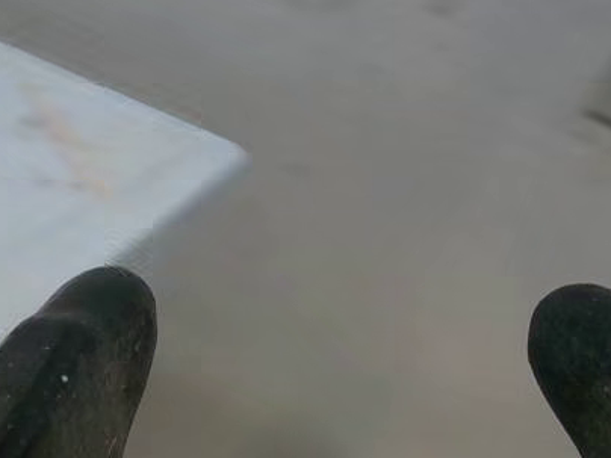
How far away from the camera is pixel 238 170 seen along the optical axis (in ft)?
1.58

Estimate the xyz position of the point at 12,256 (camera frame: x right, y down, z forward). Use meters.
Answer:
(-0.135, 0.013, 0.282)

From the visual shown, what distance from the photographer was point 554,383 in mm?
96

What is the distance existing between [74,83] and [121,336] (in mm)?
480

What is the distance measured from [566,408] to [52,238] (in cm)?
27.5

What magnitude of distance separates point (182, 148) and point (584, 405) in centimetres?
42.0

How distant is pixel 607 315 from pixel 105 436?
2.80 inches

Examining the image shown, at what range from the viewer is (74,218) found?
334mm

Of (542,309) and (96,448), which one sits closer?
(96,448)

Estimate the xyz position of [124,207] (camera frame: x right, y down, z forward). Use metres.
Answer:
(-0.107, -0.012, 0.366)

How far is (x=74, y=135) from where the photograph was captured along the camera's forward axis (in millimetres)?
427

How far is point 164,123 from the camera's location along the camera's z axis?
50.7 centimetres

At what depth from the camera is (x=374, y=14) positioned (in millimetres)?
546

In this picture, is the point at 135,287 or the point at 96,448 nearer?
the point at 96,448

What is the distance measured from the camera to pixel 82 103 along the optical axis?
484mm

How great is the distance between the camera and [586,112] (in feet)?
1.75

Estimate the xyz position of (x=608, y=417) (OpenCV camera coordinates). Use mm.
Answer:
(40, 25, 81)

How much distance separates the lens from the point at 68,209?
33.9 cm

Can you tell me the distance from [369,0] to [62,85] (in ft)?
0.88
